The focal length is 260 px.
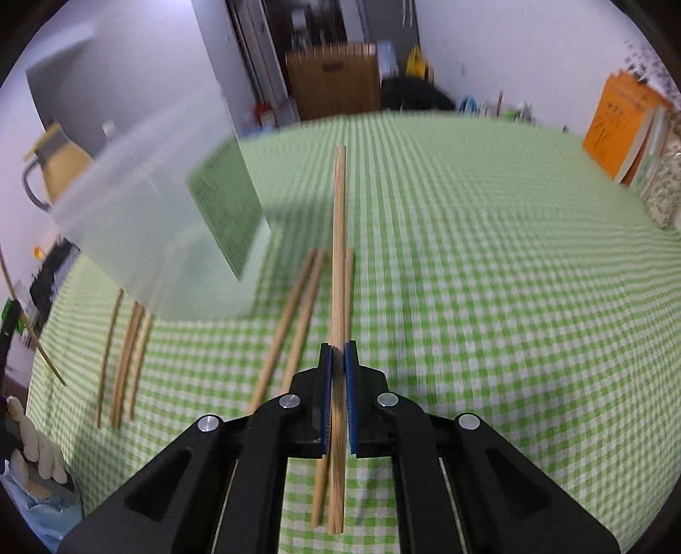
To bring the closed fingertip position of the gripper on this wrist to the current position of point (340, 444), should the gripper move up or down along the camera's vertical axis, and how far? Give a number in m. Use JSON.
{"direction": "down", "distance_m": 0.035}

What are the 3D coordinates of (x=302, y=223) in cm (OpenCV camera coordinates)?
(-4.1, -6.6, 28.9)

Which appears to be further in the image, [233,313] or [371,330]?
[233,313]

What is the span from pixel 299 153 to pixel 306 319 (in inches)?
13.01

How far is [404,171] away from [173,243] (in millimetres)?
294

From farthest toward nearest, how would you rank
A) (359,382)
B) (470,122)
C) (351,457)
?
(470,122) > (351,457) > (359,382)

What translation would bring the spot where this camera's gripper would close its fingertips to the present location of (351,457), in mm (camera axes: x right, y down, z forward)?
(7, 75, 12)

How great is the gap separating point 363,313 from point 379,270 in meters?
0.046

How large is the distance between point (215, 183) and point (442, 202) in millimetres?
235

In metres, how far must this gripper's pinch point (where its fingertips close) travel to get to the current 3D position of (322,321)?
0.080

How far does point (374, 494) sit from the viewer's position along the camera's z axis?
0.123m

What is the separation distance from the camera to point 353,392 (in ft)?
0.288

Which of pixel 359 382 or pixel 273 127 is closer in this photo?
pixel 359 382

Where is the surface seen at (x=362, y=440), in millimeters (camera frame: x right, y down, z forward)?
(7, 46, 67)

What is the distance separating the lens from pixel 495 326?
6.98 inches

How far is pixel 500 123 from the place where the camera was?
426 mm

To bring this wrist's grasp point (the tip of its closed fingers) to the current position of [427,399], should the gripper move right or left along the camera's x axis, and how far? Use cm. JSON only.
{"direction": "right", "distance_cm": 5.8}

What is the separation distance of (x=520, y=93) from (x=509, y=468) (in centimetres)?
130.1

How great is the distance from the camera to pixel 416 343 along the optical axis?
18.3cm

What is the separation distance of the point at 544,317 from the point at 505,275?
0.054 m

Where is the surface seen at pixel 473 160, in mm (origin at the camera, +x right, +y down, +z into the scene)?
(202, -183, 327)

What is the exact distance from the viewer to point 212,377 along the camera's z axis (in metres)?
0.192

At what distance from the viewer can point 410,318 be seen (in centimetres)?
19.6

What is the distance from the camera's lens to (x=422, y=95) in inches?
52.35

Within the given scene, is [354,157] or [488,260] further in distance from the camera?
[354,157]

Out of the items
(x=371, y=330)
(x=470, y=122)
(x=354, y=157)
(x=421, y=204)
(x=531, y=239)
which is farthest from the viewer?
(x=470, y=122)

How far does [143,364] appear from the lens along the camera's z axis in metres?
0.208
